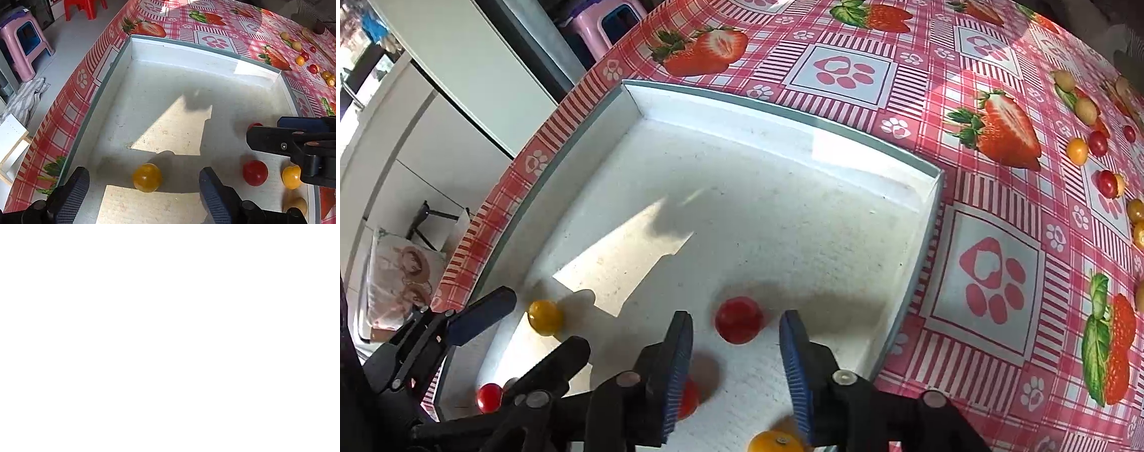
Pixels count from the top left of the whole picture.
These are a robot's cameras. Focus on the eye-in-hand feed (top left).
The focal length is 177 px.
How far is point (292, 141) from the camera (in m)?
0.082
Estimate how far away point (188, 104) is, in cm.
17.9
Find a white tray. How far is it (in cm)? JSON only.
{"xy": [200, 51], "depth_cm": 19.7}
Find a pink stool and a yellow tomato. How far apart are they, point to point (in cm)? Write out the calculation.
Pink stool: pixel (23, 46), depth ≈ 95.4 cm
Yellow tomato: pixel (146, 177), depth ≈ 11.7 cm
Offset across the image ≈ 103.0 cm
Depth offset = 95.4 − 11.7 = 83.7 cm
Distance = √(offset across the image² + depth offset²) = √(103.0² + 83.7²) = 132.7 cm
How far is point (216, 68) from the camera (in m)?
0.206
